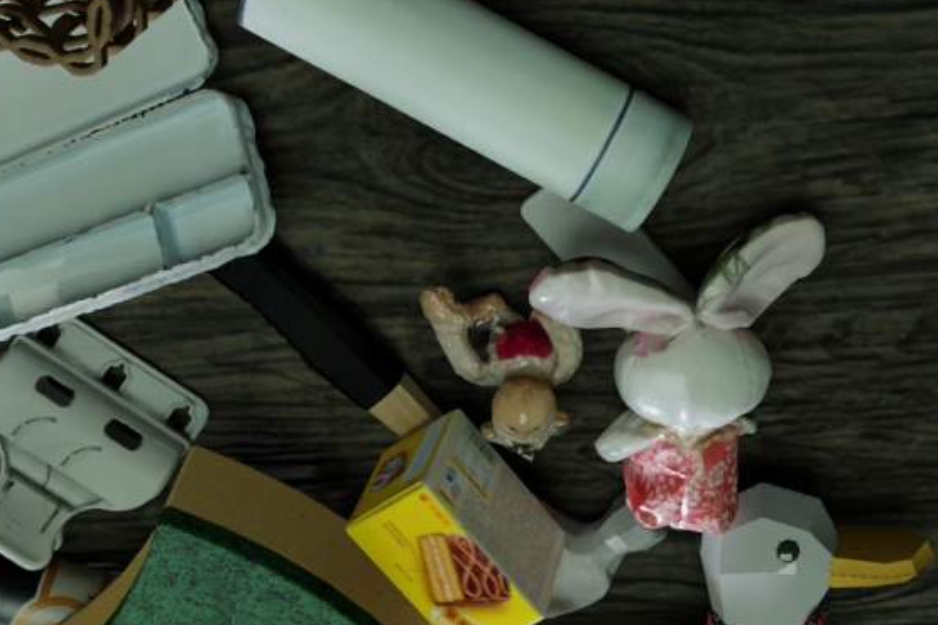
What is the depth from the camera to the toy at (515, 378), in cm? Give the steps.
Opposite edges: (443, 287), (527, 459)
Physical span across the view: about 10.5 cm
Span in pixels = sqrt((527 - 443)^2 + (459 - 287)^2) = 191 px
Focal length: about 1550 px
Depth = focal length * physical span / span in pixels = 1550 * 10.5 / 191 = 85.2 cm
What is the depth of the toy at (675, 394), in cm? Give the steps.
Opposite edges: (730, 247), (728, 529)
Physical span across the view: about 15.0 cm
Span in pixels = sqrt((730 - 728)^2 + (529 - 247)^2) = 282 px
Depth = focal length * physical span / span in pixels = 1550 * 15.0 / 282 = 82.4 cm
